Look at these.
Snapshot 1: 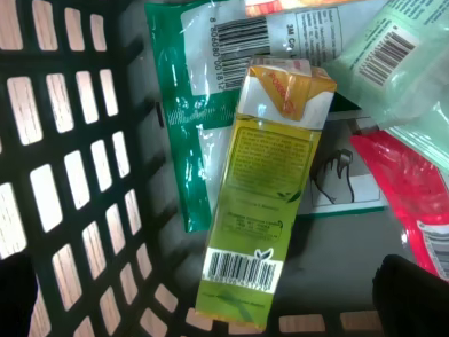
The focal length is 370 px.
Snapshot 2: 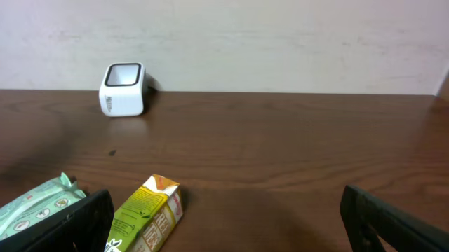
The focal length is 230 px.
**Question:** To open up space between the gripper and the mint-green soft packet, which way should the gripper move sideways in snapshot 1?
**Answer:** Left

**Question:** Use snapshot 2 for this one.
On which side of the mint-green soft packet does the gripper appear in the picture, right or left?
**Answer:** Right

